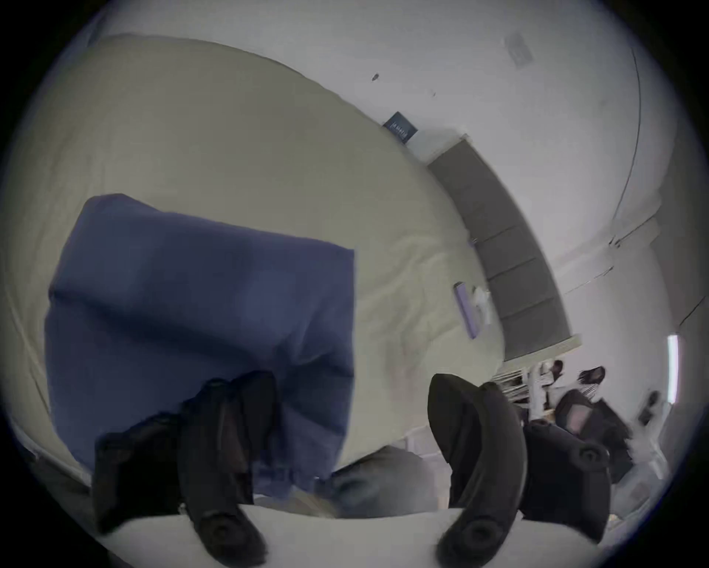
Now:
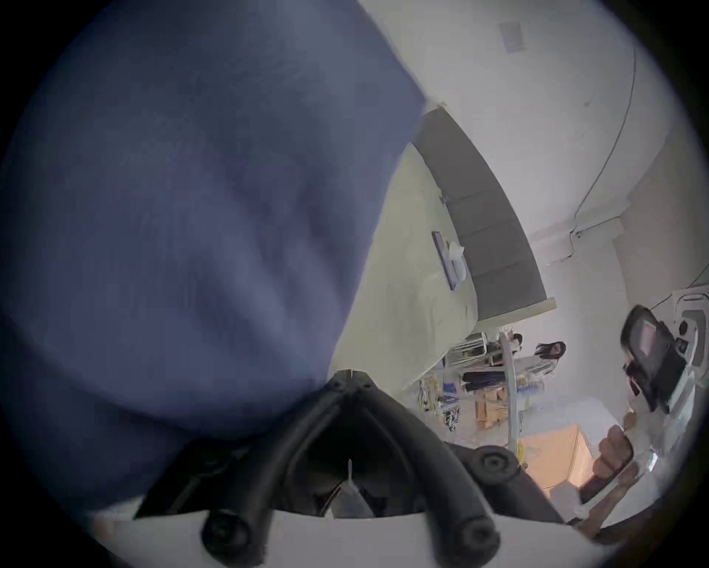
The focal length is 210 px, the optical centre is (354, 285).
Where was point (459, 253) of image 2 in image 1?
[484, 297]
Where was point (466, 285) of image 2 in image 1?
[492, 328]
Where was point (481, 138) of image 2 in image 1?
[507, 164]
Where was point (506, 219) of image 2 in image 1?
[532, 256]
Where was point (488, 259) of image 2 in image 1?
[515, 300]
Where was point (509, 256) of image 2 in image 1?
[535, 295]
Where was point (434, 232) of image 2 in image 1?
[457, 284]
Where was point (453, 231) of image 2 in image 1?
[480, 274]
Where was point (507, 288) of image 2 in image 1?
[534, 328]
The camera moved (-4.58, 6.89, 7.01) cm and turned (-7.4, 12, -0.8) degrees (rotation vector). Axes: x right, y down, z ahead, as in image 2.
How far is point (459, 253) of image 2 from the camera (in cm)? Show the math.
Match in image 1: (484, 297)
Lens distortion: too large to triangulate
Depth by eye ≈ 64.6 cm
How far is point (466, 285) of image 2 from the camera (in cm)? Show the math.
Match in image 1: (492, 328)
Lens distortion: too large to triangulate
Depth by eye ≈ 65.0 cm
